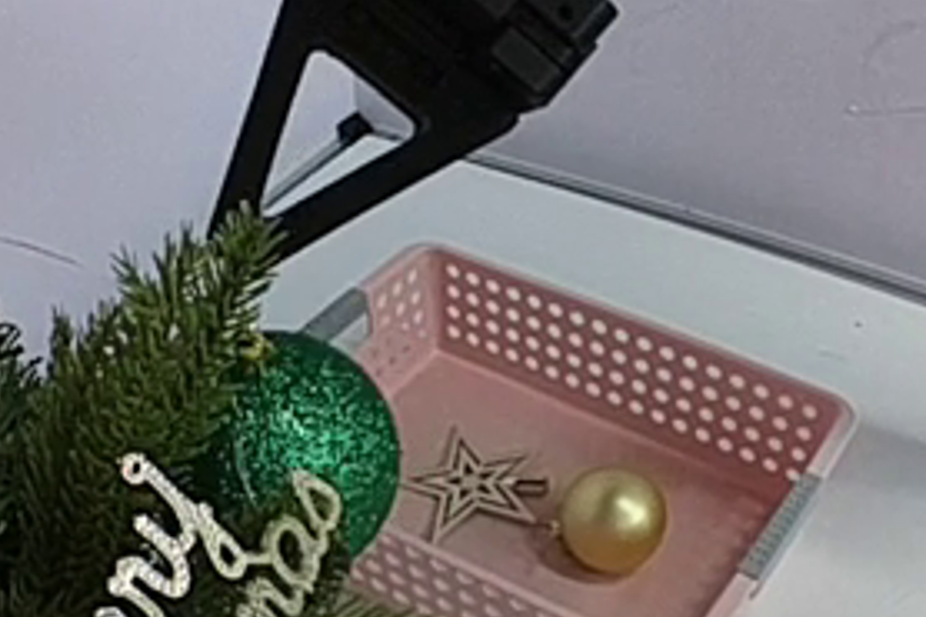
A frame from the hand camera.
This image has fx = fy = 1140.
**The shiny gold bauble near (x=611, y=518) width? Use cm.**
5.6 cm

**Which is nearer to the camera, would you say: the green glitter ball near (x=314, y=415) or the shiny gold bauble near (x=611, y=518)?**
the green glitter ball

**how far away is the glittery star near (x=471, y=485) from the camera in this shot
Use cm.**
66.2 cm

